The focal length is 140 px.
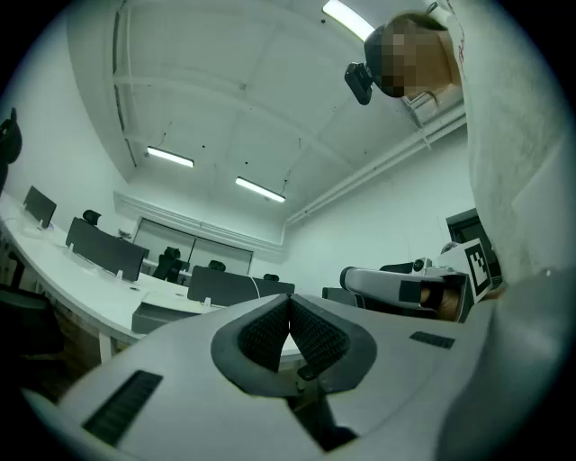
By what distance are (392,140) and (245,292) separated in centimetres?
315.0

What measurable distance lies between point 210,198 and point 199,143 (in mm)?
1560

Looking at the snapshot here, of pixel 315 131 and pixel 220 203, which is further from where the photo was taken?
pixel 220 203

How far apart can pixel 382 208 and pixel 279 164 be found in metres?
2.28

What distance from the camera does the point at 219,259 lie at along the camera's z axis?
143.12 inches

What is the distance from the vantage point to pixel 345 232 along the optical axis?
2578 mm

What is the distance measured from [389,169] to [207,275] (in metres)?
3.04

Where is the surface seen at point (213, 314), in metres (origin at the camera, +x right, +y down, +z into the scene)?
(-0.044, 0.052, 0.068)

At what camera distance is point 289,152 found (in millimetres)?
2576

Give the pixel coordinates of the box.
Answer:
[164,316]

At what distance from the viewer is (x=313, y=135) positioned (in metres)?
2.13

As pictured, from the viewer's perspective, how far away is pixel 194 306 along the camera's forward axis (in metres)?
0.47

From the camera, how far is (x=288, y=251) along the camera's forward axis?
4217 mm

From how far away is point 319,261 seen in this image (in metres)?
2.93

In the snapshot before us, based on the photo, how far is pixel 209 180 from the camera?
11.099 feet

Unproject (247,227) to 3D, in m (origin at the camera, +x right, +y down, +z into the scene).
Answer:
(-1.158, -0.048, 3.849)

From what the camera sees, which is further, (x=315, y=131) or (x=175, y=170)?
(x=175, y=170)

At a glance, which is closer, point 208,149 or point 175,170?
point 208,149
